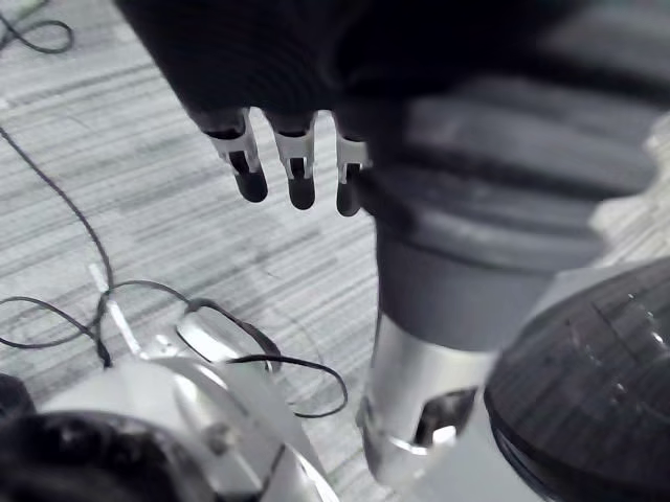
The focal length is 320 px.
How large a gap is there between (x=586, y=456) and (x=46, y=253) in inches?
31.19

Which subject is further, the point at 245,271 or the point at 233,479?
the point at 245,271

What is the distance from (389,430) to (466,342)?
2.94 inches

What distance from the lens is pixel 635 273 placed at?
49.8cm

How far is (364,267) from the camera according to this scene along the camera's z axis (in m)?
0.677

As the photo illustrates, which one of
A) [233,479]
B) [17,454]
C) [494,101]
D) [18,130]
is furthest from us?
[18,130]

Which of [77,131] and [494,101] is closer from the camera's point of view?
[494,101]

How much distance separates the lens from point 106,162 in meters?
0.587

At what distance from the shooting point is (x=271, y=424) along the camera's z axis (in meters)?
0.208

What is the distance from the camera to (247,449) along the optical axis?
0.169 meters

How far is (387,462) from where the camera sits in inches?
5.36

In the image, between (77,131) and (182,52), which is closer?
(182,52)

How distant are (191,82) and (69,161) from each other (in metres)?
0.697

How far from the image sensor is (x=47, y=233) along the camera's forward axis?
534 mm

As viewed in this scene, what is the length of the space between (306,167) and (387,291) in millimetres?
121

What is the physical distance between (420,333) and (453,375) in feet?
0.057

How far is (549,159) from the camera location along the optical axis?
0.144 feet

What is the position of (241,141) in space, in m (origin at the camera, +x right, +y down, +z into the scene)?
(-0.041, -0.049, 0.128)

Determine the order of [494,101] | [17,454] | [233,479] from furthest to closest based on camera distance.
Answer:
[233,479] > [17,454] > [494,101]

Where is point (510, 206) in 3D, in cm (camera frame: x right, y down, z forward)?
(2.7, -0.9, 5.1)

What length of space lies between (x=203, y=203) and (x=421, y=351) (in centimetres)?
62.9

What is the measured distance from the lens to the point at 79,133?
0.585 meters

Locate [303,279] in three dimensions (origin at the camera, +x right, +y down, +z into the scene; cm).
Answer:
(-7.9, 3.6, 63.5)
